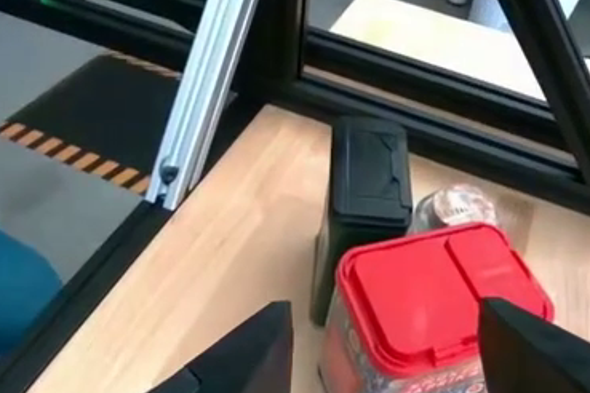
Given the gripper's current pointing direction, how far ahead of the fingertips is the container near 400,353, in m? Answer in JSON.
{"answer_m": 0.035}
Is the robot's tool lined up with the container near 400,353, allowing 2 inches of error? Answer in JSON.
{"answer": true}
